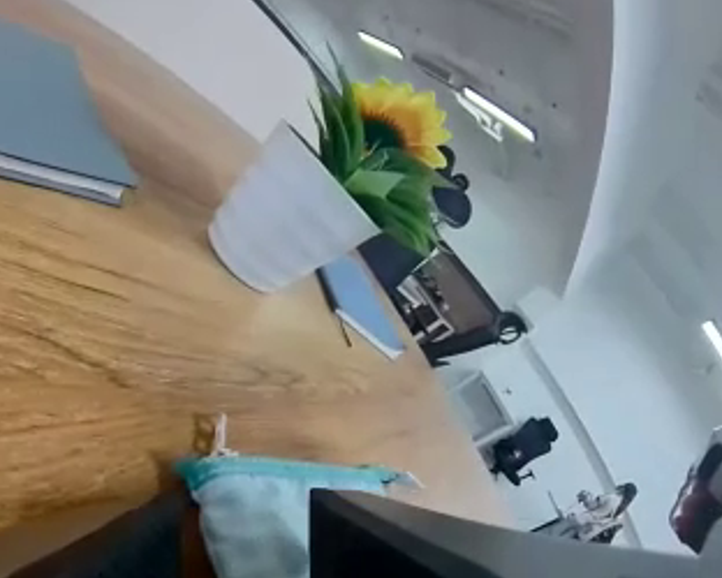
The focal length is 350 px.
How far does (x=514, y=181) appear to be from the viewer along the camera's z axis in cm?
526.6

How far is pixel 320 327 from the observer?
326 millimetres

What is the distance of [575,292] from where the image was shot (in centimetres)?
438.5

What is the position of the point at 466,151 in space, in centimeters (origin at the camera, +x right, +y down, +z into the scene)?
(173.9, -217.9, 565.4)

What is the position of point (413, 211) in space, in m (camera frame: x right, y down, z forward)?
(0.036, -0.052, 0.242)

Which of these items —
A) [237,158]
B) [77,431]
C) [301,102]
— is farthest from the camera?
[301,102]

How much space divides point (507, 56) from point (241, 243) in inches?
191.79

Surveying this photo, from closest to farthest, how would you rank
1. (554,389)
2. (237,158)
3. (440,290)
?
(237,158) → (554,389) → (440,290)

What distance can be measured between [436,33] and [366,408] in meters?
5.779

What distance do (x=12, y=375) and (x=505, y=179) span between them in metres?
5.994

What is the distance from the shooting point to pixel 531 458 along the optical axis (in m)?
3.911

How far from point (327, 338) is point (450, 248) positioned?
5.153 m

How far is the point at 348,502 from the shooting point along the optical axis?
0.084m

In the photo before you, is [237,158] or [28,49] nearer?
[28,49]

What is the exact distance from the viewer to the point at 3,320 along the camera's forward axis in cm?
7.5

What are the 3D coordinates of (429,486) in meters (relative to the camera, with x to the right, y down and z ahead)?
(0.075, 0.188, 0.319)

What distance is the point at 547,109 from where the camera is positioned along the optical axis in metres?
3.904

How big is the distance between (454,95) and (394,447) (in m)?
5.960

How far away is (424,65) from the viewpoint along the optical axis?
533.4 cm

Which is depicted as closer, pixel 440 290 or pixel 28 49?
pixel 28 49

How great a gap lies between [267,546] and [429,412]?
1.407ft

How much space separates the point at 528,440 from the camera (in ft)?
13.109
